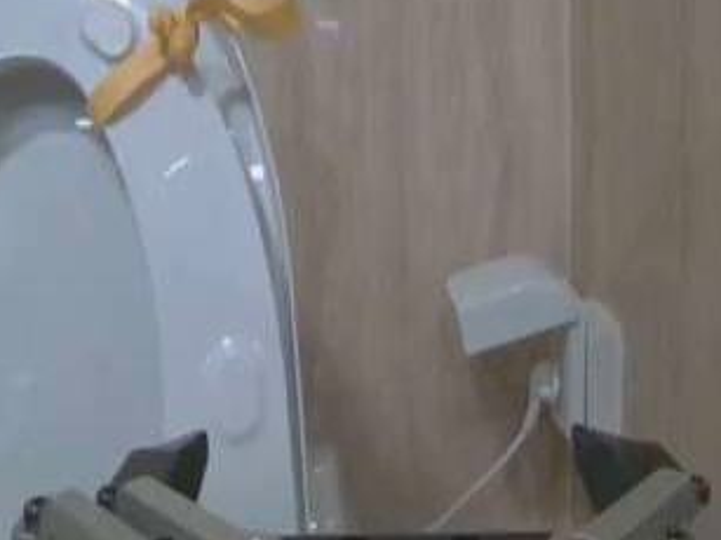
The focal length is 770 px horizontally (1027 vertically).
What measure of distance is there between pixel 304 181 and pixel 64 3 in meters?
0.325

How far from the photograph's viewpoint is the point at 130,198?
0.504 m

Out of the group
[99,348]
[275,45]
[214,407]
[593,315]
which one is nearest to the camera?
[214,407]

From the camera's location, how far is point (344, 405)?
32.76 inches

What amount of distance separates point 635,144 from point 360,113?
0.953 feet

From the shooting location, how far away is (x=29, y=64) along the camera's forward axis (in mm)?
527

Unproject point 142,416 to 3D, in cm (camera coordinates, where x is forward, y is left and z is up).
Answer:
(54.1, 15.4, -7.7)

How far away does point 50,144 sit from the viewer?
0.545m

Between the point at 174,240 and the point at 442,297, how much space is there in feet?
1.276

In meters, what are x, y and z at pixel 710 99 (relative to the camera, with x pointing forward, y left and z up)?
(0.506, -0.238, 0.087)

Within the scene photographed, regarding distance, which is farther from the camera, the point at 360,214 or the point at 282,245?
the point at 360,214

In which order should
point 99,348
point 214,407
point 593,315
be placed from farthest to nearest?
point 593,315 > point 99,348 > point 214,407

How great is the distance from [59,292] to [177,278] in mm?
110

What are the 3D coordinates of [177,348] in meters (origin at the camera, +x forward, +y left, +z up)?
(0.488, 0.117, -0.037)

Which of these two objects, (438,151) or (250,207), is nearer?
(250,207)

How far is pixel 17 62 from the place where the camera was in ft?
1.719

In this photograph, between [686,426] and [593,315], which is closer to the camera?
[686,426]

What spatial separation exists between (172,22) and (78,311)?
171mm

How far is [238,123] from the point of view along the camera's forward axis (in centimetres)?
51.0

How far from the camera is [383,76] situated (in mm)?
797

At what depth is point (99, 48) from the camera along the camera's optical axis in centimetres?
51.2

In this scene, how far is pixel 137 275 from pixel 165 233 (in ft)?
0.182

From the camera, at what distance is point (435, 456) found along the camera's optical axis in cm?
83.5
